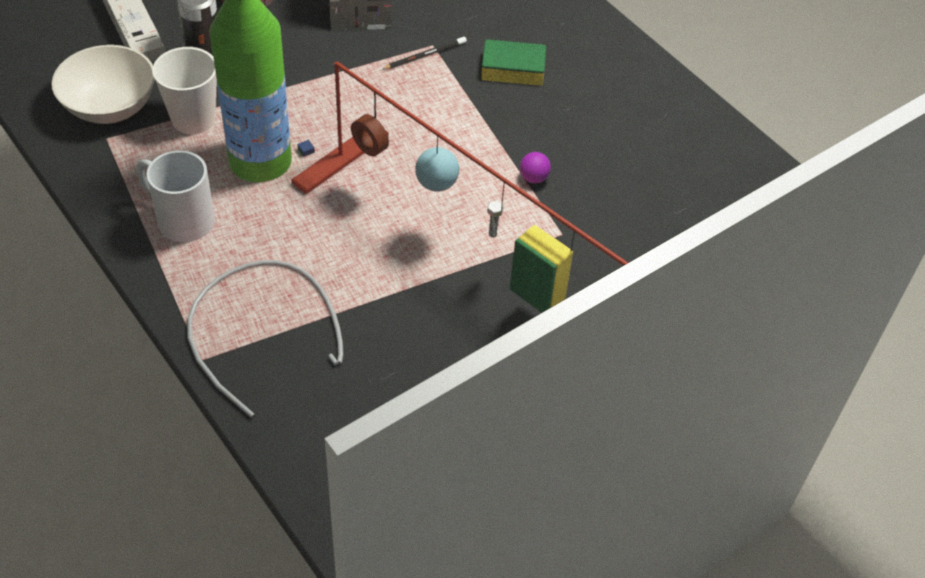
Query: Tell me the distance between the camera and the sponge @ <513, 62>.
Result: 6.1 ft
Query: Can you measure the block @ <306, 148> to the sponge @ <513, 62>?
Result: 1.1 ft
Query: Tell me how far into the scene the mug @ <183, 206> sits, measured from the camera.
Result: 5.2 ft
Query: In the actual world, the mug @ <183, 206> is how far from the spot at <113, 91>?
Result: 1.1 ft
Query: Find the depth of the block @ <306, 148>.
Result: 5.7 ft
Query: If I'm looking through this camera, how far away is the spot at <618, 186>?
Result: 5.7 ft
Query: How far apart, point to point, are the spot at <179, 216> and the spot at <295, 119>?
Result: 0.9 ft
